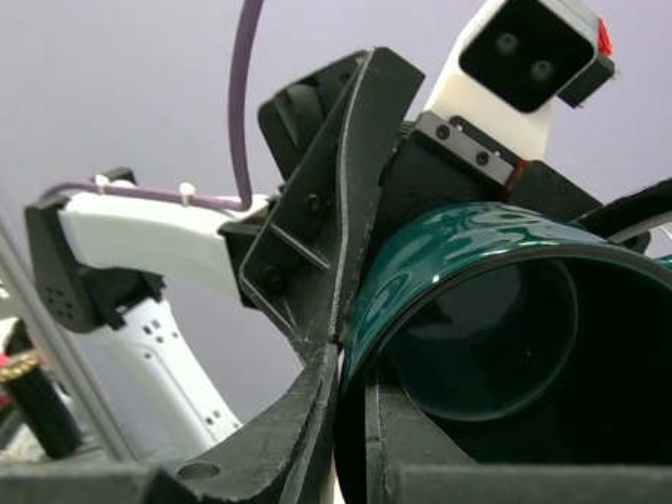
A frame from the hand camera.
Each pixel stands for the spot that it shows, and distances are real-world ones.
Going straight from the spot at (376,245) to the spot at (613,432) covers 11.1 centimetres.
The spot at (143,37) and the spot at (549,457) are 69.8 centimetres apart.
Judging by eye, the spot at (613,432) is 16.7 centimetres from the camera.
